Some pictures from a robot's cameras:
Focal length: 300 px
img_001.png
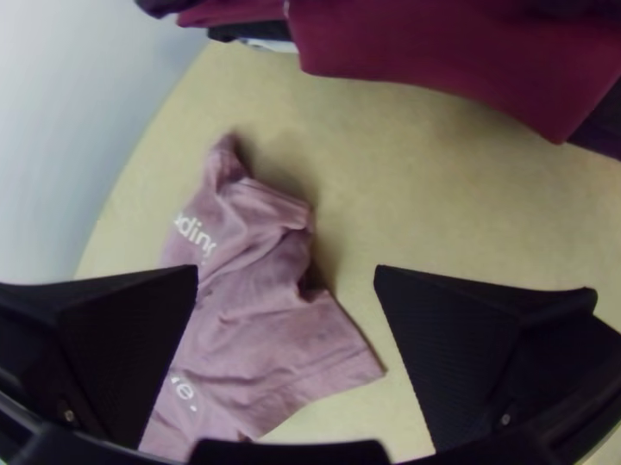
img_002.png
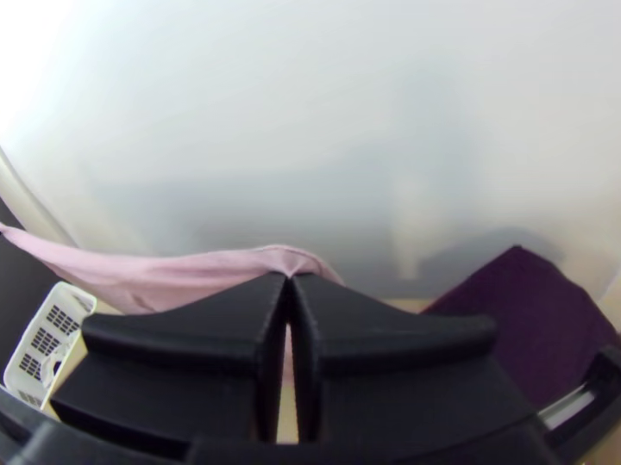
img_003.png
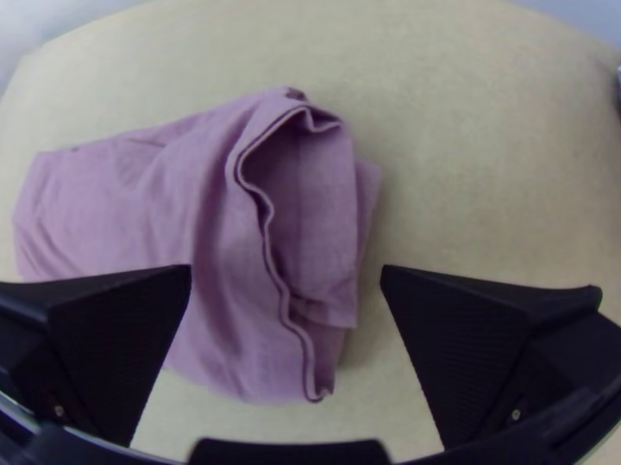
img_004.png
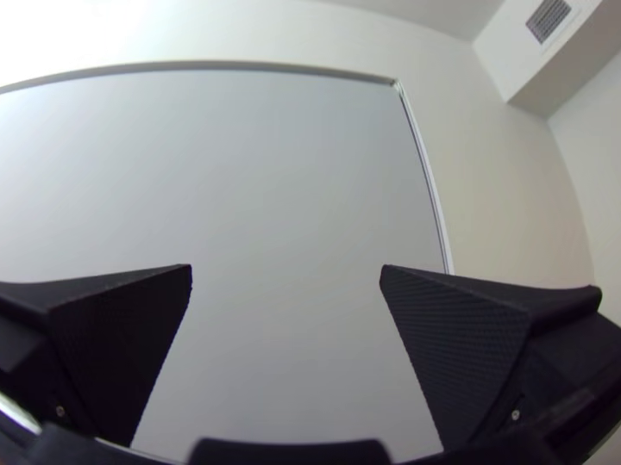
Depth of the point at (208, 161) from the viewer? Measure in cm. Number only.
60.7
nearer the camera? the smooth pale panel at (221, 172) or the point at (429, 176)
smooth pale panel at (221, 172)
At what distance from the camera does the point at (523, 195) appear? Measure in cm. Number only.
89.0
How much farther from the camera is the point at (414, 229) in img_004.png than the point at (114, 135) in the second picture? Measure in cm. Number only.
23.3
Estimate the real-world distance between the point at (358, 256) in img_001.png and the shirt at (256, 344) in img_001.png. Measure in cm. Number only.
11.4
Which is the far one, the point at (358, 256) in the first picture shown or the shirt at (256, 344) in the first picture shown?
shirt at (256, 344) in the first picture shown
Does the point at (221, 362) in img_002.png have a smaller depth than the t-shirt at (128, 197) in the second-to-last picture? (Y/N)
Y
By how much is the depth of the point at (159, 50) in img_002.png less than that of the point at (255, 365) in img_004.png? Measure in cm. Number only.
19.4
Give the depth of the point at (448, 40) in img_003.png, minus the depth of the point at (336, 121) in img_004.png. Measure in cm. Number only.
-56.5
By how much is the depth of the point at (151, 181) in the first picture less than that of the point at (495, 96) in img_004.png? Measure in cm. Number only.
74.1
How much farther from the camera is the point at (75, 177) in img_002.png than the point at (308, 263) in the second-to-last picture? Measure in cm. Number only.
48.5
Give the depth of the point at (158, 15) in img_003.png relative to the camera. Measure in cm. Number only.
21.4
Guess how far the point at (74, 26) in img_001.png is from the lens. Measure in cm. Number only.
16.8
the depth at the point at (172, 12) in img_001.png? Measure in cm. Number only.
9.9
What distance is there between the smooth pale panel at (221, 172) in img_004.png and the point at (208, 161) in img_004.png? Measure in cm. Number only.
4.0
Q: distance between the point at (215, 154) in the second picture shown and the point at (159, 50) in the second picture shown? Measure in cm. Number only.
19.4
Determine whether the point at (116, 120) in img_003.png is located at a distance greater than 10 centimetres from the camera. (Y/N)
Y
